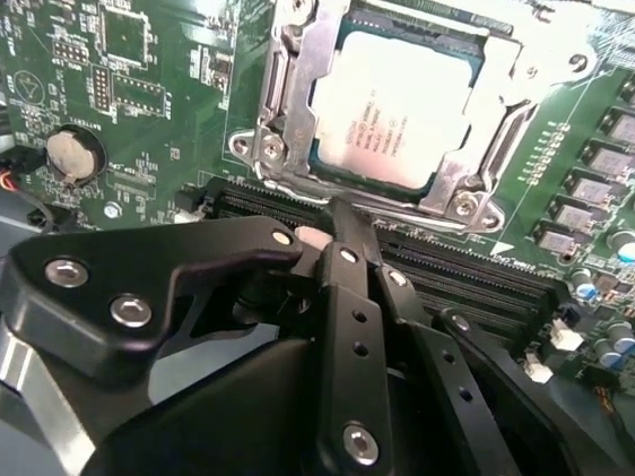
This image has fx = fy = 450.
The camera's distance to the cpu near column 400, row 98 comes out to fourteen centimetres.
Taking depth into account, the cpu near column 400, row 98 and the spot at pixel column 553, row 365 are twelve centimetres apart.
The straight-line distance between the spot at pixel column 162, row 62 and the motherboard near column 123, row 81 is two centimetres.
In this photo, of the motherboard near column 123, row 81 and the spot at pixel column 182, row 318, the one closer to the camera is the spot at pixel column 182, row 318.
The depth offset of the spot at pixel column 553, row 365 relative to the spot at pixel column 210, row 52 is two centimetres.
